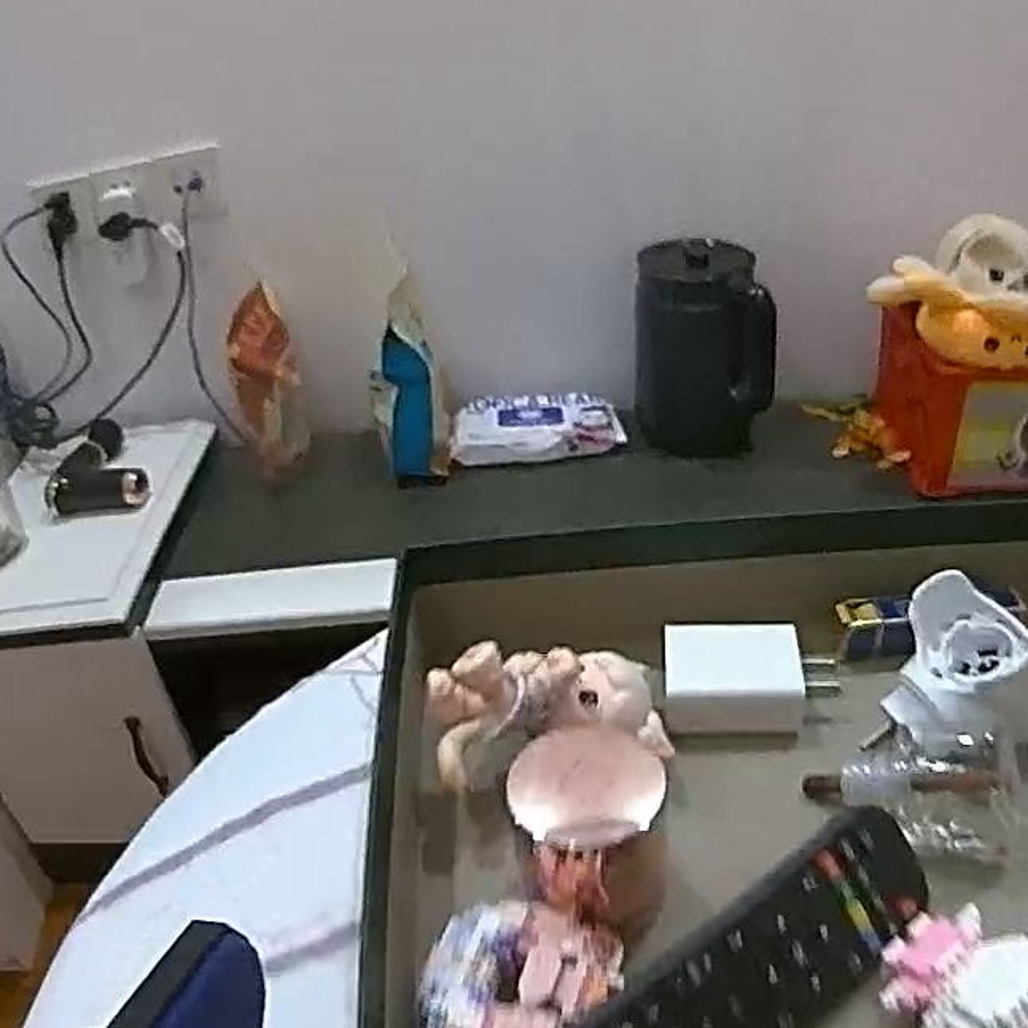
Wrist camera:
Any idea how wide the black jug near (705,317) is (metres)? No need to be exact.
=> roughly 0.15 metres
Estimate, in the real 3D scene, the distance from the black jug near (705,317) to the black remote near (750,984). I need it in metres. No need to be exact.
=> roughly 0.85 metres
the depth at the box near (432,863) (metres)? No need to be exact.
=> roughly 0.31 metres
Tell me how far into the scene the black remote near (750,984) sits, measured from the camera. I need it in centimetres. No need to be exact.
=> roughly 25 centimetres
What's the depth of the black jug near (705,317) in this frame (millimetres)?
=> roughly 984 millimetres
